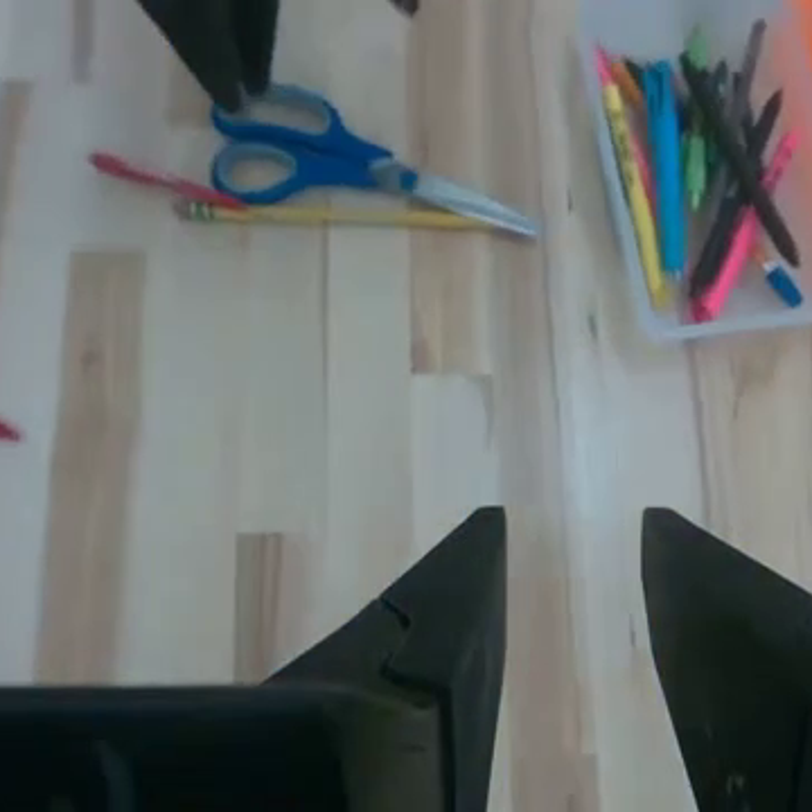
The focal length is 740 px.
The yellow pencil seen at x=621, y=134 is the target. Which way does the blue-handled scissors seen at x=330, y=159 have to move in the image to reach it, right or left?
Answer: right
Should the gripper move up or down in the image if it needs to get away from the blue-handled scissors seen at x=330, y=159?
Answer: down
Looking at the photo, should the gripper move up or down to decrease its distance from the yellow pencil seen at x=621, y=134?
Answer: up
